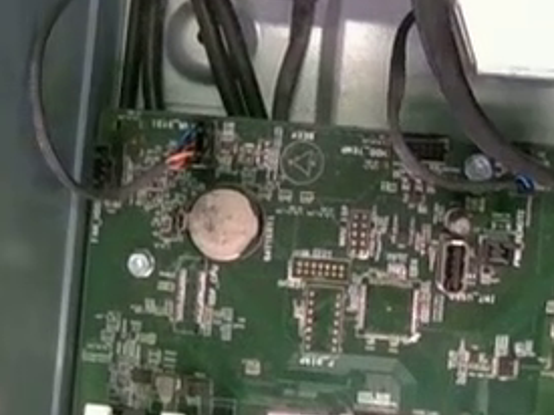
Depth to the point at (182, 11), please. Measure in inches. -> The camera is 9.8 inches from the point at (182, 11).
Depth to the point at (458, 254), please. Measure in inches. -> The camera is 8.4 inches from the point at (458, 254).
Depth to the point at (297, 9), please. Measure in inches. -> The camera is 9.5 inches from the point at (297, 9).
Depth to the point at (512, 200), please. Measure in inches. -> The camera is 8.8 inches from the point at (512, 200).
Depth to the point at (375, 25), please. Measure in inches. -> The camera is 9.4 inches from the point at (375, 25).
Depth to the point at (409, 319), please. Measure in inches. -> The camera is 9.1 inches from the point at (409, 319).
